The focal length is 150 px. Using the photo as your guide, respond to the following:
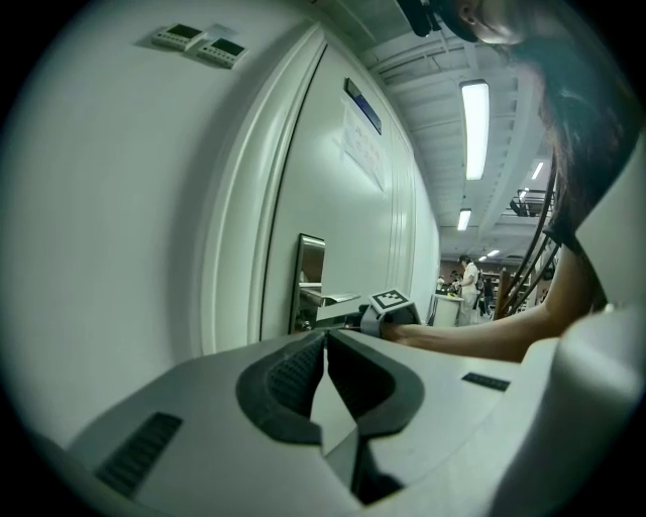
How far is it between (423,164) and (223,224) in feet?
7.508

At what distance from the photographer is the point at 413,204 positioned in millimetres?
931

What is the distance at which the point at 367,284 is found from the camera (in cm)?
52.2

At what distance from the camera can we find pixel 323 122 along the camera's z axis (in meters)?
0.321

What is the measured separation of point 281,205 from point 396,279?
700 millimetres

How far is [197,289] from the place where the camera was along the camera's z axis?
16.3cm

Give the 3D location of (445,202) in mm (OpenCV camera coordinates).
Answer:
(2308, -1069, 2365)

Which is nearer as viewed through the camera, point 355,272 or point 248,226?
point 248,226

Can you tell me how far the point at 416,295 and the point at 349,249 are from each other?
1.228 meters

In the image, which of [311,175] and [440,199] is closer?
[311,175]

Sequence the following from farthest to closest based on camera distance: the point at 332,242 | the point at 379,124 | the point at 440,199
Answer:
the point at 440,199 → the point at 379,124 → the point at 332,242

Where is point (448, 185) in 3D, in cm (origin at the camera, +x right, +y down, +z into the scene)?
(195.9, -115.7, 187.9)

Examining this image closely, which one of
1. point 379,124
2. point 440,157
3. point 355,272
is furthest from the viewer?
point 440,157

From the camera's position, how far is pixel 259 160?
215 millimetres

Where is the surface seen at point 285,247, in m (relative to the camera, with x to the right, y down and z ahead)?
(-0.074, -0.020, 0.279)

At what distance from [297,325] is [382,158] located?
28.15 inches

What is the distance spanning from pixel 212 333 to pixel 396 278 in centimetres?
78.9

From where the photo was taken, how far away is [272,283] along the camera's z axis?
0.262m

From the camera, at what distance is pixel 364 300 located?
20.27 inches

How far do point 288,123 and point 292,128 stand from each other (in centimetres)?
1.4

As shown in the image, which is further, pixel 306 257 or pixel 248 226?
pixel 306 257

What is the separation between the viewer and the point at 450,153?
1289 mm

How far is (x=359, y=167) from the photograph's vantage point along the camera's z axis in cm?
44.8
